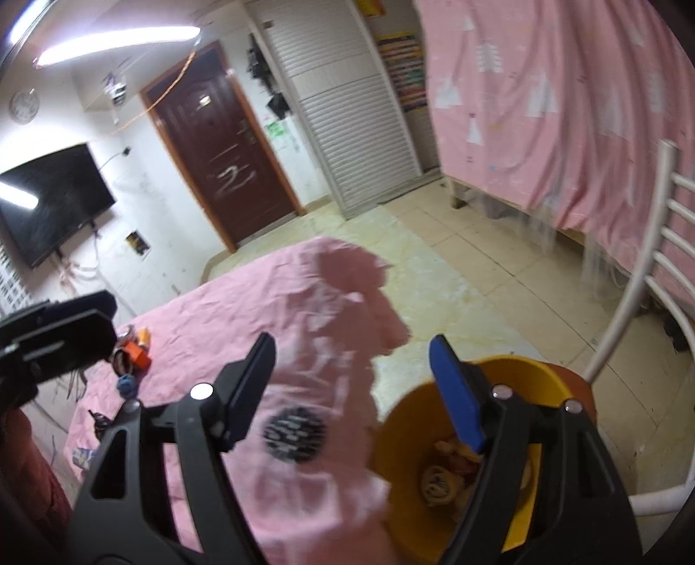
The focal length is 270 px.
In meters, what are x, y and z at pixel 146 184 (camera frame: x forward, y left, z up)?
(1.855, 1.931, 0.836)

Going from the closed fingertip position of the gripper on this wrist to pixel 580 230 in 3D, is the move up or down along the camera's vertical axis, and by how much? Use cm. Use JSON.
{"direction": "up", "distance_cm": 20.4}

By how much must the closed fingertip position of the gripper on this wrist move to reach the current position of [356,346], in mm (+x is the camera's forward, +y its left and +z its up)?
(130, -3, -35)

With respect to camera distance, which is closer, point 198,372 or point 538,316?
point 198,372

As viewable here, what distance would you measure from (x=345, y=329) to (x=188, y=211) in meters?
2.712

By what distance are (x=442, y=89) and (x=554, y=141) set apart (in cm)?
74.1

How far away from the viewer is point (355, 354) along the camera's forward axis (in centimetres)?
24.9

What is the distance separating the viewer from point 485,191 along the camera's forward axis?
1276 millimetres

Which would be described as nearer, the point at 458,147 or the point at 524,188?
the point at 524,188

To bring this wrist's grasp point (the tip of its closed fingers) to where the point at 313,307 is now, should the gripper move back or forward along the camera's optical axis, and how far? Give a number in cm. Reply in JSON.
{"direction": "forward", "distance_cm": 14.2}

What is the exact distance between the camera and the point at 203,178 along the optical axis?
222.3cm

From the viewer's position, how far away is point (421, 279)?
4.425ft

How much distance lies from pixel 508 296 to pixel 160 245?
2477 mm

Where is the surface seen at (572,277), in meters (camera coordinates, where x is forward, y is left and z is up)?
(0.932, -1.022, -0.016)

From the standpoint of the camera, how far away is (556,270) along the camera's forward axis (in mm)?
1005

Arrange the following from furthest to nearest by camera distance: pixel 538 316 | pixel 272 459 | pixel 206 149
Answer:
pixel 206 149 → pixel 538 316 → pixel 272 459

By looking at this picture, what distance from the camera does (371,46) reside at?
1.456 m

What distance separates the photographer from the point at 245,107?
6.413 feet

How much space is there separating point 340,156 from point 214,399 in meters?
2.048

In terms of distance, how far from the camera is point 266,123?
6.902ft

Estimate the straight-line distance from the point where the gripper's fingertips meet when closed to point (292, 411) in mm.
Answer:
96

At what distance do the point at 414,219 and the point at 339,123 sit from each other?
0.901m

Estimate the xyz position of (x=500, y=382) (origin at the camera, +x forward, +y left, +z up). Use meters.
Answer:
(0.263, -0.175, -0.128)

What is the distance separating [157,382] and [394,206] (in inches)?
79.19

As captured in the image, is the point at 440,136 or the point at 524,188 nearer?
the point at 524,188

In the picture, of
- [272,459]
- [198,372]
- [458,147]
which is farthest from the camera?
[458,147]

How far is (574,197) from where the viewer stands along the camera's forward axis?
74.1 cm
